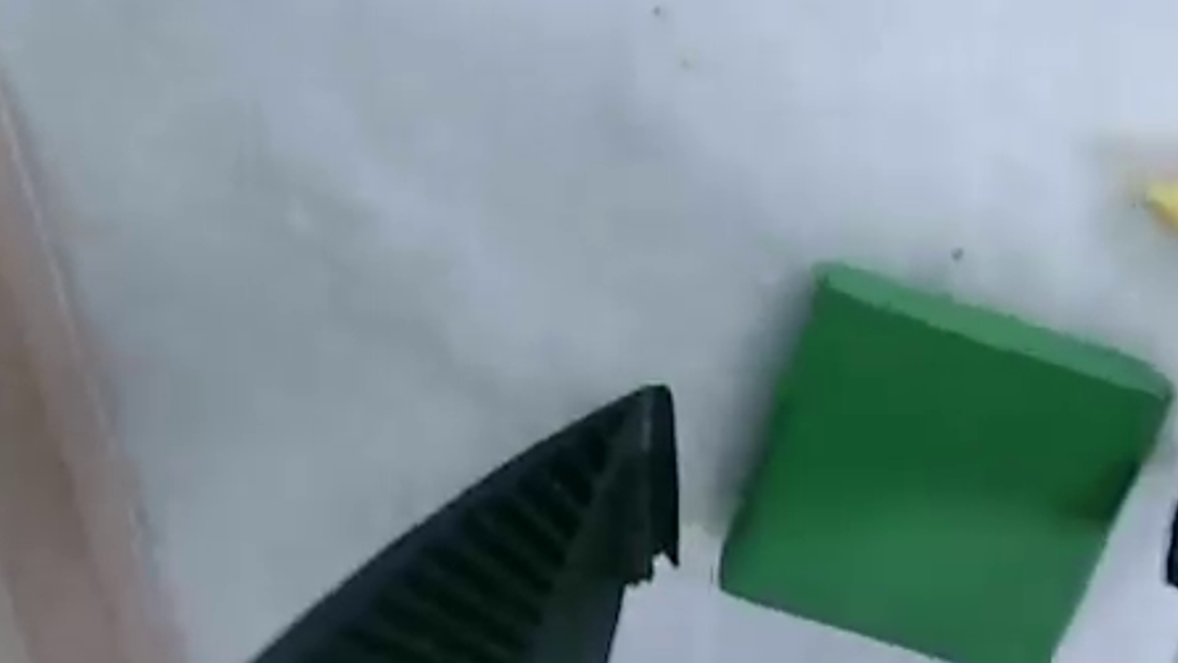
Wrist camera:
For the green square, the width is 35 mm.
The estimated depth of the green square from the camera is 117 mm.
